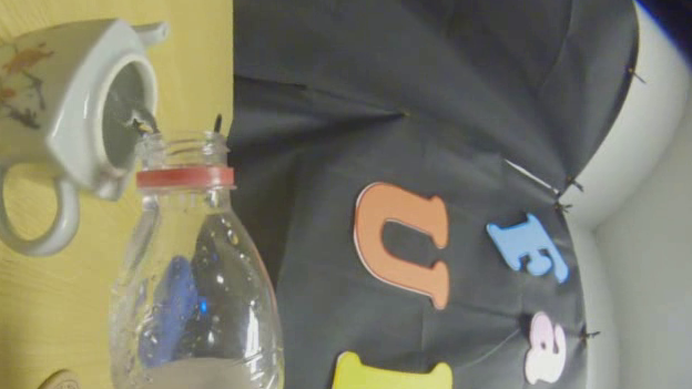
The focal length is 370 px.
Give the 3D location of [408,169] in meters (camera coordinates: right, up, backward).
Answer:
(0.147, 0.071, -0.845)

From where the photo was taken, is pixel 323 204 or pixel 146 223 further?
pixel 323 204

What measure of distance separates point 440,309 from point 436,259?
125 mm

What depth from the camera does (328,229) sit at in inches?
28.38

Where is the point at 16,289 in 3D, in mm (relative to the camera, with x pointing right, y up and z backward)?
(-160, -46, -120)

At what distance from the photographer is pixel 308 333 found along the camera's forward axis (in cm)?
64.6

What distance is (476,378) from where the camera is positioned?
718 millimetres

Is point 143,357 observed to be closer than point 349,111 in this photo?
Yes

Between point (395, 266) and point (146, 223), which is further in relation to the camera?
point (395, 266)

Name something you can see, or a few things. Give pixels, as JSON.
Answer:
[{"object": "teapot", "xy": [62, 113]}, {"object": "water bottle", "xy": [195, 340]}]

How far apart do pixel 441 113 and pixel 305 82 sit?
0.36m

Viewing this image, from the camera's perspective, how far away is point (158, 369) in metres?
0.08

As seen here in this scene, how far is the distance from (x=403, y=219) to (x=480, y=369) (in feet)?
1.41

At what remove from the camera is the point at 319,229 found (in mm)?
713

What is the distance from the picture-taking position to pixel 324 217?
2.374 feet

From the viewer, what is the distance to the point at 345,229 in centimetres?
73.6

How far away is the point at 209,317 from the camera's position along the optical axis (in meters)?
0.09

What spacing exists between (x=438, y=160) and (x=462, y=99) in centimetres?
23.2
